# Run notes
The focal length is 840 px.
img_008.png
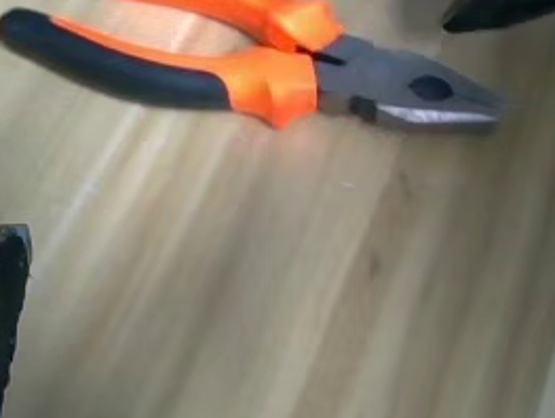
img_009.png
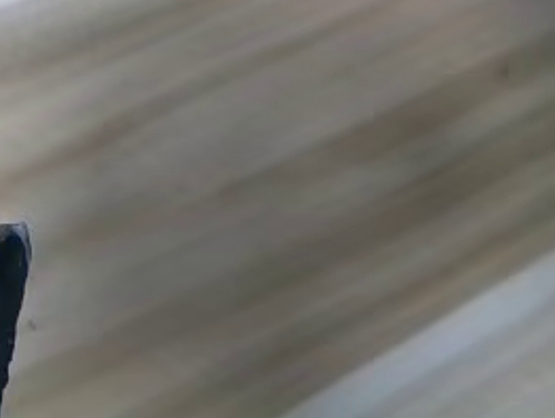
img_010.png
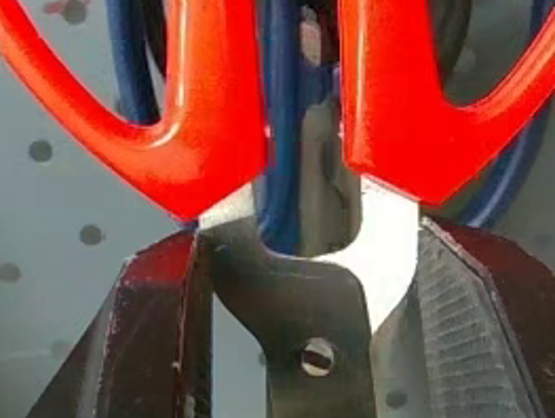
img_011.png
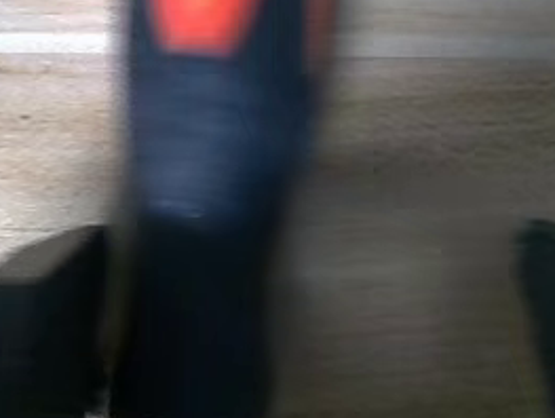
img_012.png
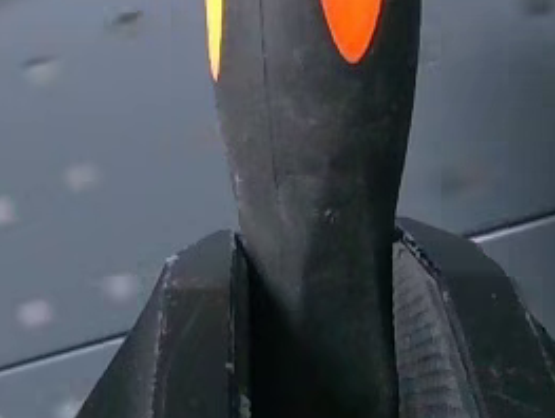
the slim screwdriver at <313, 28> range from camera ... 8 cm
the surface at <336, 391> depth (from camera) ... 9 cm
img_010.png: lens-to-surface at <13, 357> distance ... 22 cm
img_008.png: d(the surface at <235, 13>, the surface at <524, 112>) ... 9 cm
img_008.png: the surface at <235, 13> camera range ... 26 cm
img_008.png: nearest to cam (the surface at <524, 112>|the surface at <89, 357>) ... the surface at <89, 357>
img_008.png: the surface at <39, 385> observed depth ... 22 cm
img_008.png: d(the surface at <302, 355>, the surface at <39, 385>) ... 7 cm
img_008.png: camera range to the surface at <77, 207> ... 24 cm
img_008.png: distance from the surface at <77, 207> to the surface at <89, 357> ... 5 cm
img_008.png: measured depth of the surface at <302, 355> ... 22 cm
